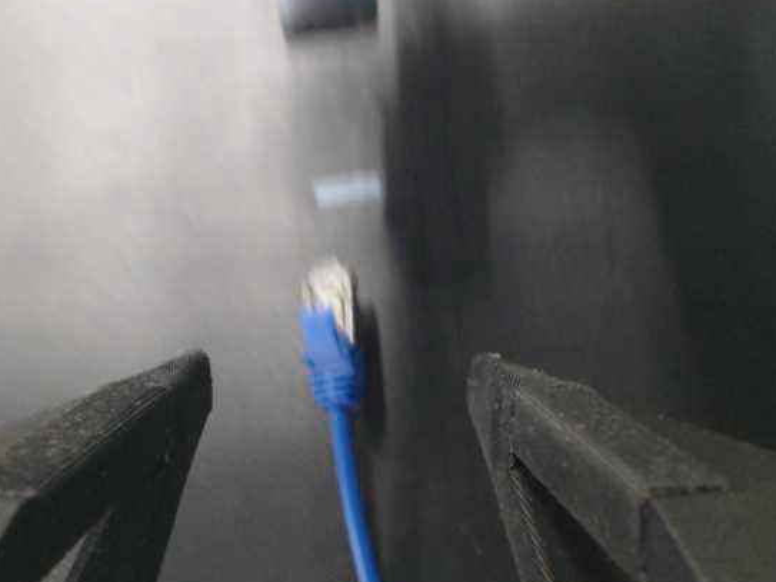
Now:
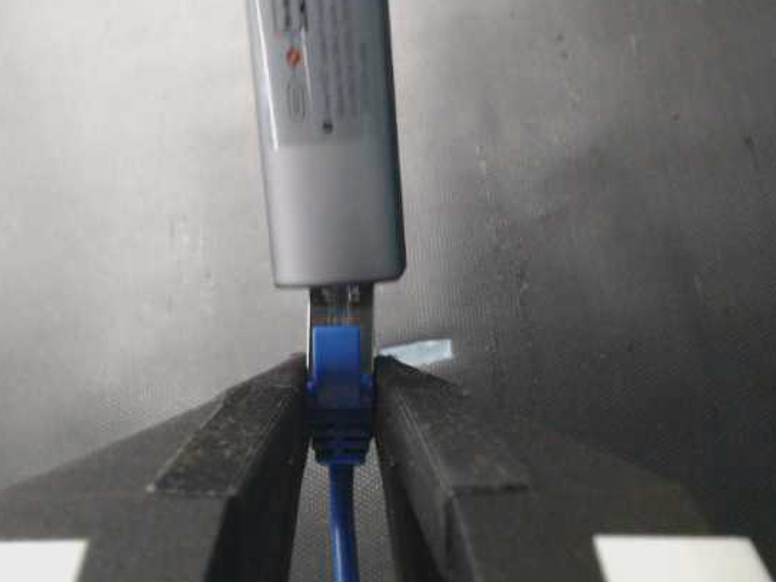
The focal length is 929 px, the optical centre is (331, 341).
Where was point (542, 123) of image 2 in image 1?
out of view
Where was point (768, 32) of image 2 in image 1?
out of view
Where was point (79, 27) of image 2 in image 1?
out of view
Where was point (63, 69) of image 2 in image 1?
out of view
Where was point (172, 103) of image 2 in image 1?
out of view
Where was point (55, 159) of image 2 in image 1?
out of view
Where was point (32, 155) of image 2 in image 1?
out of view
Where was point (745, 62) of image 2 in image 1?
out of view
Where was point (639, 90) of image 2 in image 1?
out of view
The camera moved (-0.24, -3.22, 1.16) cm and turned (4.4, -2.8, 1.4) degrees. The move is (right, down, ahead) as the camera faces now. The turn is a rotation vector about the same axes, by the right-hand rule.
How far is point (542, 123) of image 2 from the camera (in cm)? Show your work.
In image 1: out of view, so can't triangulate
Estimated depth ≈ 24.7 cm
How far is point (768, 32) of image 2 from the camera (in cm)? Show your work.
In image 1: out of view, so can't triangulate
Estimated depth ≈ 24.3 cm
